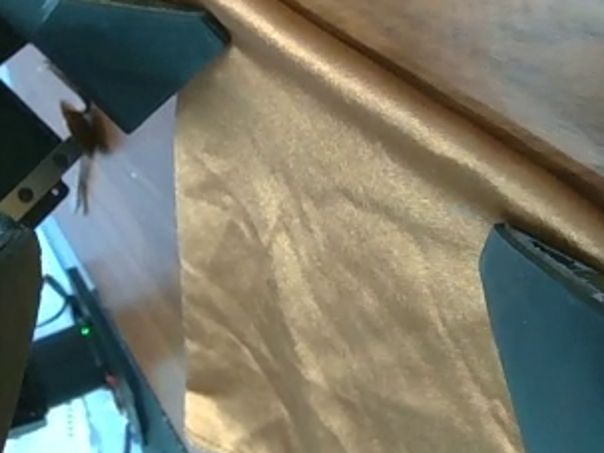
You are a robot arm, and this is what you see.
For this image, determine the depth of the point at [204, 360]. (in m)

0.369 m

Depth comparison between the point at [206, 62] and the point at [170, 400]: which is farther?

the point at [170, 400]

How far is the point at [266, 240] from where the picture was taken (m)?

0.268 m

What distance is the point at [300, 236] from the camera at (m)?

0.243 m

the depth at the point at [399, 344] (m)?

0.209 m

how far away is the point at [461, 62] from the camera in this shot
(in m)

0.148 m

For the log: distance between the point at [399, 344] and the point at [204, 360] (m)?

0.178 m

Let me check the distance from the point at [266, 240] to the point at [170, 400]. (in m)

0.316 m

